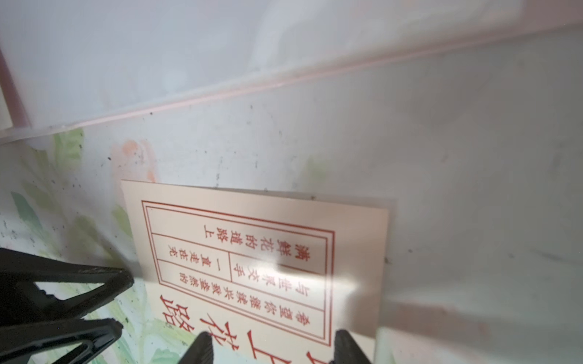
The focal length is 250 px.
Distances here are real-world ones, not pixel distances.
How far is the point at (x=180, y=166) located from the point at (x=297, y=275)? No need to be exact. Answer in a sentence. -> The distance is about 7 centimeters.
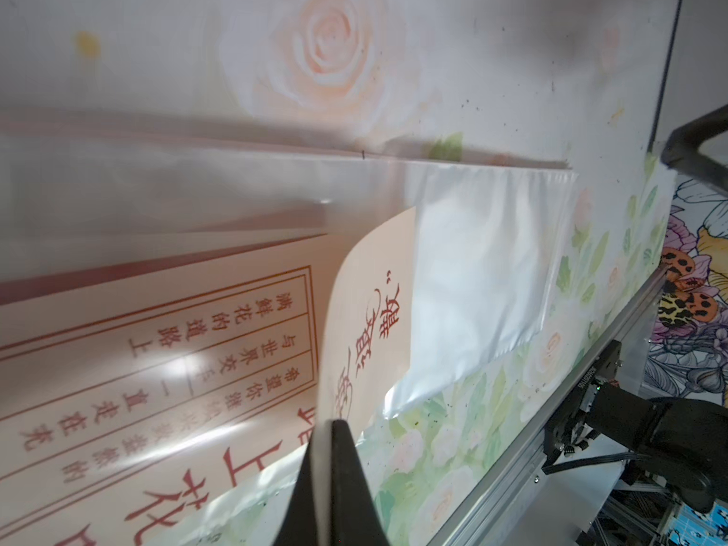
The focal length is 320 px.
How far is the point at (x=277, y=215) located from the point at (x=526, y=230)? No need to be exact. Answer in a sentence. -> The distance is about 22 centimeters.
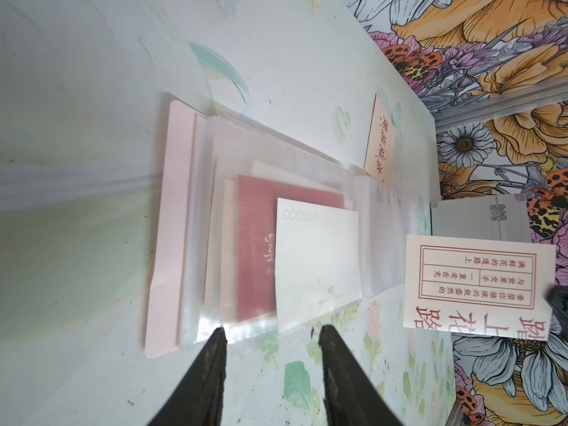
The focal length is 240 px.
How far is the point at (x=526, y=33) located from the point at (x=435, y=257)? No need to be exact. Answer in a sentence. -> The distance is about 45 centimeters.
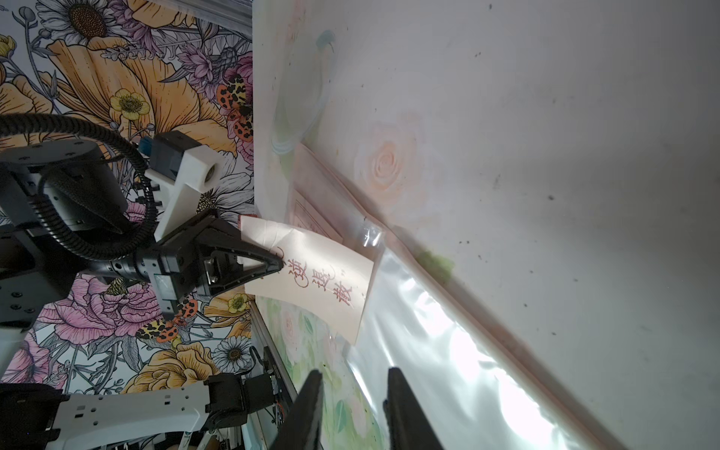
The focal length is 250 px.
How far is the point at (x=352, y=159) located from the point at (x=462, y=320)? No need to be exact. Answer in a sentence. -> The distance is about 17 centimeters.
